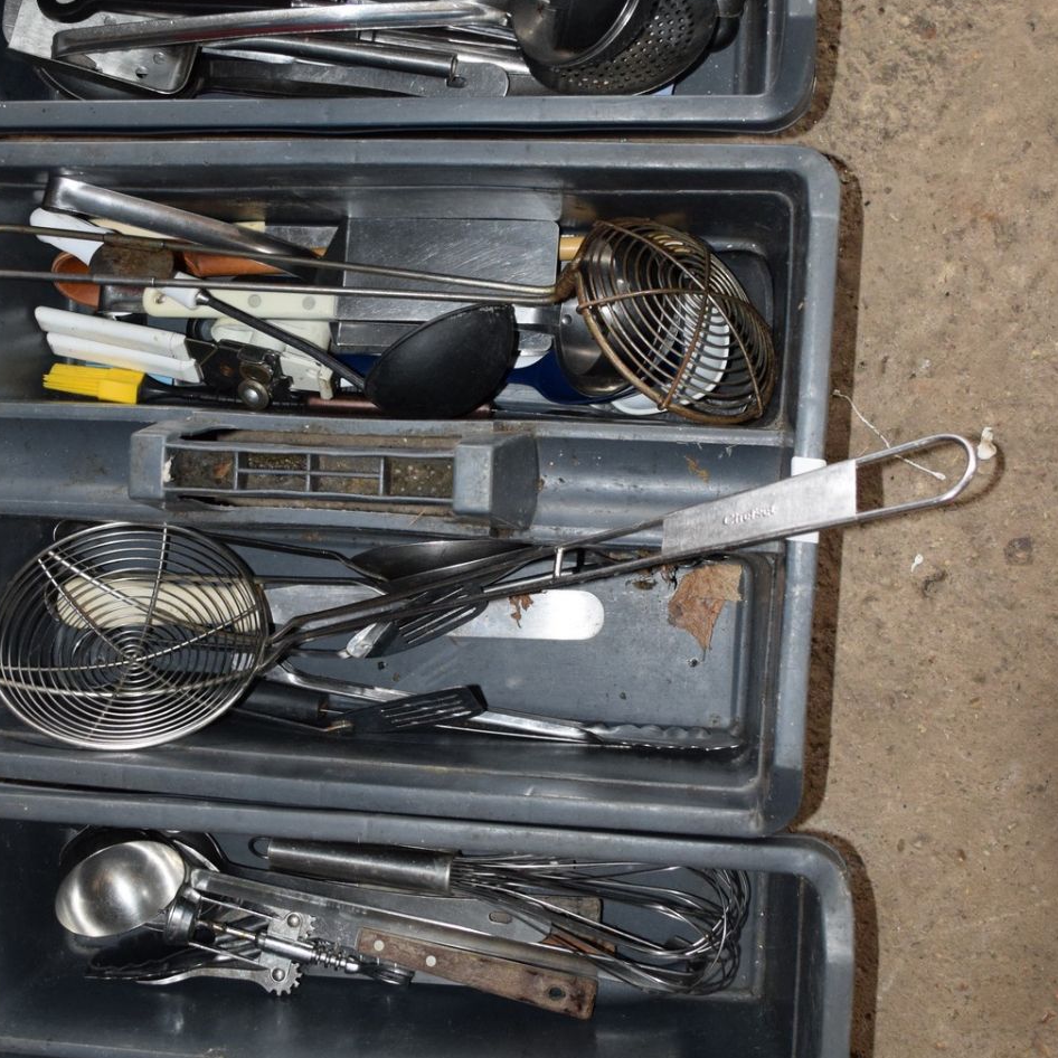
Operator: Roughly how far is point x=133, y=9 from the black plastic spoon @ x=416, y=361 in the actual scene, in millimeters?
Robot: 238
Operator: Roughly how far is the grey plastic crate @ x=594, y=473 from the wire mesh skimmer @ x=218, y=623 in the actual scene, in millimeters?
Robot: 202
Operator: Roughly how far is point x=387, y=280 from point x=933, y=267 in the actual scene, in millimeters?
Robot: 329
Operator: Looking at this photo, what's the depth of the wire mesh skimmer @ x=218, y=623, in millimeters?
Robot: 899
Operator: I need to know which of point x=933, y=267 and the grey plastic crate @ x=594, y=473 is farther from the camera.
Robot: point x=933, y=267
